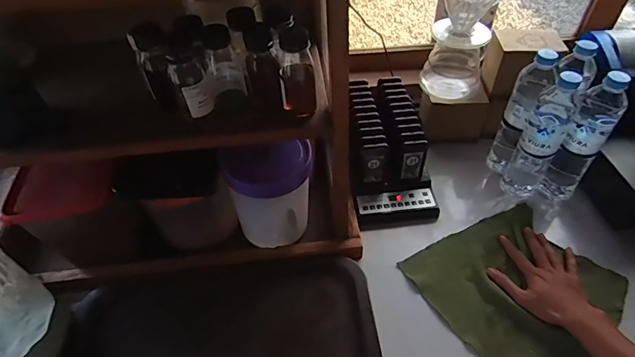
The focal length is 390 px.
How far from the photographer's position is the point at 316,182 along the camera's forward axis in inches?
25.31

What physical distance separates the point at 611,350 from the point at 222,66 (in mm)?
582

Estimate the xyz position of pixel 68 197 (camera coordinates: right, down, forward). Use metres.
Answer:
(-0.323, 0.026, 0.531)

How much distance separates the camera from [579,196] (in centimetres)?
70.2

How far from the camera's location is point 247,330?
543mm

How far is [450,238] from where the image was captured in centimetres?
64.3

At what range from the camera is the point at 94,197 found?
53.3 centimetres

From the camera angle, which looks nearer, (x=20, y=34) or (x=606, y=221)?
(x=20, y=34)

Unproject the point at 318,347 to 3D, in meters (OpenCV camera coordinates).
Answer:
(0.002, 0.238, 0.539)

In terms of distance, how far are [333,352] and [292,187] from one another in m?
0.24

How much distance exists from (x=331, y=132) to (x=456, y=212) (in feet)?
1.86

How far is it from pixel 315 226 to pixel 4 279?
0.41m

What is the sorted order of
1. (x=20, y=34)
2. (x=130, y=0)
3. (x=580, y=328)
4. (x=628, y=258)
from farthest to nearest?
(x=628, y=258)
(x=20, y=34)
(x=580, y=328)
(x=130, y=0)

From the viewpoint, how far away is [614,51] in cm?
69.0

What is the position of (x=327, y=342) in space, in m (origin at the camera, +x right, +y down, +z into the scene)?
(0.015, 0.233, 0.544)

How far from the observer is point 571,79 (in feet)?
1.86

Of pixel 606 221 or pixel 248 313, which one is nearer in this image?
pixel 248 313

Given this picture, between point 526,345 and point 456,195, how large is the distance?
461 millimetres

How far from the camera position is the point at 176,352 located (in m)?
0.52

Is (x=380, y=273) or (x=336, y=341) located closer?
(x=336, y=341)

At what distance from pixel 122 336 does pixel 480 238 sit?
1.824 feet

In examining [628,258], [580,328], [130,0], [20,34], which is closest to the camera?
[130,0]

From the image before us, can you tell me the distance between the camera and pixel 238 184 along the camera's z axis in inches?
20.61
